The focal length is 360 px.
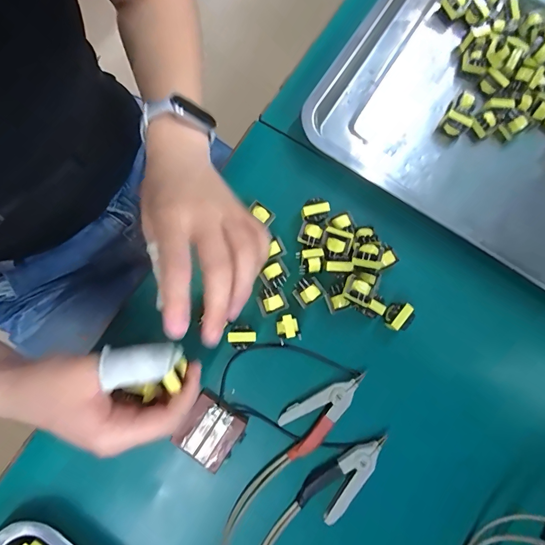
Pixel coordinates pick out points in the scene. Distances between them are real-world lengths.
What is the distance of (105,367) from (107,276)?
25.1cm

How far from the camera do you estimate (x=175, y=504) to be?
1.058 ft

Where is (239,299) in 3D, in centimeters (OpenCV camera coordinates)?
(-2.3, 1.8, 24.6)

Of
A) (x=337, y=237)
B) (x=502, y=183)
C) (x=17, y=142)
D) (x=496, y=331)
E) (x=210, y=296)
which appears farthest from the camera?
(x=496, y=331)

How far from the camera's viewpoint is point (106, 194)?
0.453m

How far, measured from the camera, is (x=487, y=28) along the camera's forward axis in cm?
36.0

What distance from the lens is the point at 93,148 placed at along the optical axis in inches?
16.96

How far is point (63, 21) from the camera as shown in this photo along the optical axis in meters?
0.351

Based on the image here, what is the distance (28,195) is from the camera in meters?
0.416

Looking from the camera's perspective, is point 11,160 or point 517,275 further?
point 11,160

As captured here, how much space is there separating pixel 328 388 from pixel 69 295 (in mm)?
335

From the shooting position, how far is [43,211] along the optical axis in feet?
1.408

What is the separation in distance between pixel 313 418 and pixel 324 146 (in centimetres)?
24.8

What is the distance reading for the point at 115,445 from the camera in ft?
0.795

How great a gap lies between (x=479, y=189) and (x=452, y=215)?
0.182 feet

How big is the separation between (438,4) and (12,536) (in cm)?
64.6

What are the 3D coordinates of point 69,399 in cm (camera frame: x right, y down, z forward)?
(-13.3, 8.3, 23.9)

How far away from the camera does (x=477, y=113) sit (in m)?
0.355

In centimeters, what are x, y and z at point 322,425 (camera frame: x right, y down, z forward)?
(4.3, 13.2, 31.8)

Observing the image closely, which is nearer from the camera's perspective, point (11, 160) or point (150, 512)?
point (150, 512)

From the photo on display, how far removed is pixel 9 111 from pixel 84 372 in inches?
12.73

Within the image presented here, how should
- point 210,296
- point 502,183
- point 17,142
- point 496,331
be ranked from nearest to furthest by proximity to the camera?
point 210,296 → point 502,183 → point 17,142 → point 496,331

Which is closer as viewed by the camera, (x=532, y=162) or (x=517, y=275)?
(x=517, y=275)
